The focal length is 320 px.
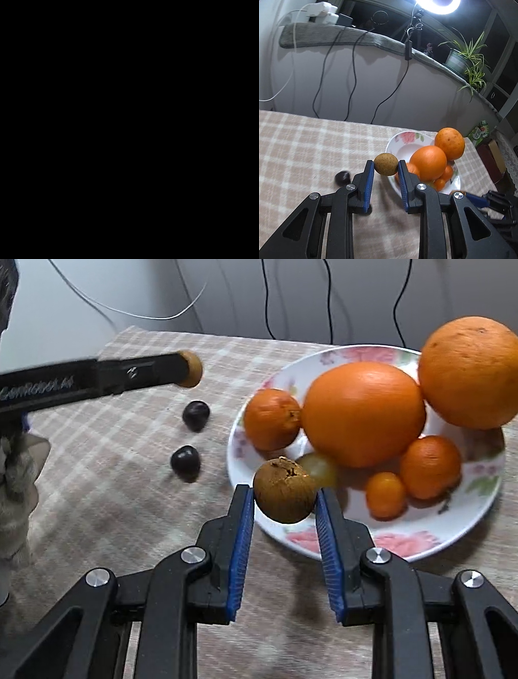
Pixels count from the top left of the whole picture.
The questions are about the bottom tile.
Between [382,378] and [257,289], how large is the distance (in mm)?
427

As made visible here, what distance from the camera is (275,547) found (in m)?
0.19

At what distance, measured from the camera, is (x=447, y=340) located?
137 mm

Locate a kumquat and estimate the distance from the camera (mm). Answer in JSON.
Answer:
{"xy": [386, 495], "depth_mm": 159}

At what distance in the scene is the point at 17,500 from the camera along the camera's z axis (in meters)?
0.14

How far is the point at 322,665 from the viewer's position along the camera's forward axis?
0.14 meters

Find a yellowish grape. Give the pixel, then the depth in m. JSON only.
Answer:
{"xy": [322, 469], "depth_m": 0.169}

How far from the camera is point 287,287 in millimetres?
455

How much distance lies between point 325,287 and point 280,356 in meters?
0.21

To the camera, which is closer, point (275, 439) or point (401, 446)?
point (401, 446)

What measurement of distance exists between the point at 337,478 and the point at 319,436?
0.084 ft

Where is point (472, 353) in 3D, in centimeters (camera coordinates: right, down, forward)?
(10.7, -5.4, 12.3)

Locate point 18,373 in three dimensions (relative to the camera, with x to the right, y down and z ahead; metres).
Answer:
(-0.095, -0.032, 0.092)

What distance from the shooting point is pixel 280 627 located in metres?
0.16

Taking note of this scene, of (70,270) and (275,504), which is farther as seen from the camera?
(70,270)

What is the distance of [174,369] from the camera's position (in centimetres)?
16.9

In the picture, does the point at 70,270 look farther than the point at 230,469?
Yes

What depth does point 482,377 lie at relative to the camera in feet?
0.40

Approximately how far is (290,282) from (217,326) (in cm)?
21.6
